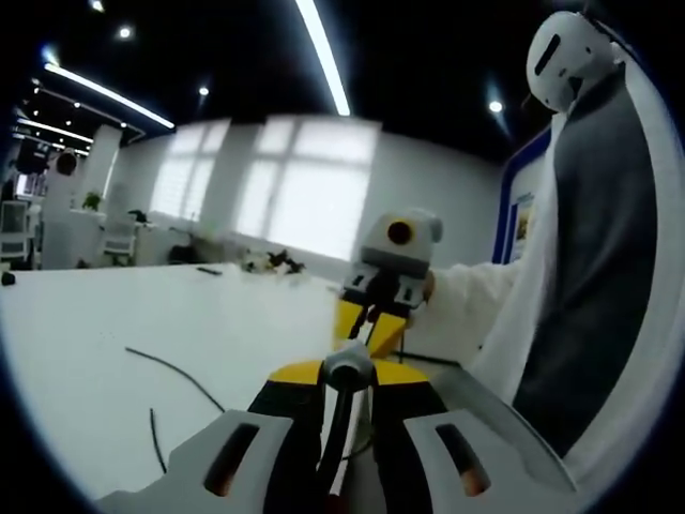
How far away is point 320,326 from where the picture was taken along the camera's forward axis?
91.0 cm

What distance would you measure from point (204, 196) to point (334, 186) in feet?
6.274

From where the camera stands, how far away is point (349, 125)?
244.1 centimetres

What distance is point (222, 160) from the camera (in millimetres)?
2689

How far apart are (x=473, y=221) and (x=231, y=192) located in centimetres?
301.8

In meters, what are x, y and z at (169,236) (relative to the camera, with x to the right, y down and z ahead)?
(-1.454, -0.187, 1.454)

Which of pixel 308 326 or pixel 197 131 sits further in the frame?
pixel 197 131

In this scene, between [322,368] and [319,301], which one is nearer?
[322,368]

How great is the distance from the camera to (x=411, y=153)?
233.1 cm

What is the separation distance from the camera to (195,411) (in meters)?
0.266

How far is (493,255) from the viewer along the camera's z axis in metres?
2.111

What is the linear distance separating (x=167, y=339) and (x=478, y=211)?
9.072 feet

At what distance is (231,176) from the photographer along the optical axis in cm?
266.2

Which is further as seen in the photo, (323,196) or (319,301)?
(323,196)

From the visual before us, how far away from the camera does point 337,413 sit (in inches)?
3.33

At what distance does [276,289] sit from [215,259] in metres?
1.682

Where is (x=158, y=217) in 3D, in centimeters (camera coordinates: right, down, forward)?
(-318.5, -69.7, 285.0)

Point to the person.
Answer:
(599, 269)
